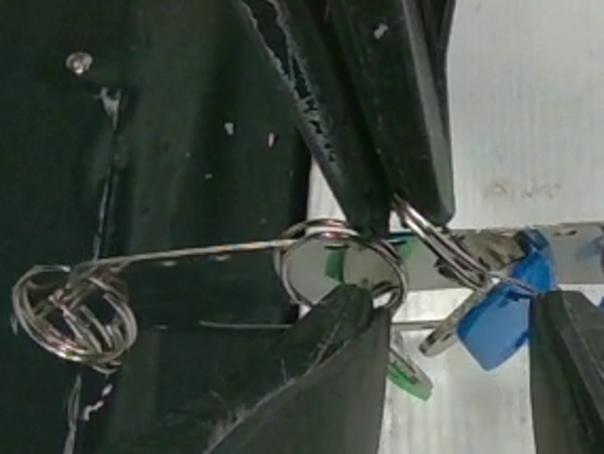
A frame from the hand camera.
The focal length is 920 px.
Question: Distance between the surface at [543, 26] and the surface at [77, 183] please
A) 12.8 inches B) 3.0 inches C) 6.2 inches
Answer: C

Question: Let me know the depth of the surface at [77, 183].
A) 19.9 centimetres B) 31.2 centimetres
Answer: B

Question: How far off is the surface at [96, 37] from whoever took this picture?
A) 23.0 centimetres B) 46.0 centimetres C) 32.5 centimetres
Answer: C

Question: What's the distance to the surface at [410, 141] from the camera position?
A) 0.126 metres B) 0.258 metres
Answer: A

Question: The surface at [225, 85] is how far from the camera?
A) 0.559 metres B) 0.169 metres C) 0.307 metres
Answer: C

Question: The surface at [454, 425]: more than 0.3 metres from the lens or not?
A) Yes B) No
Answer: B

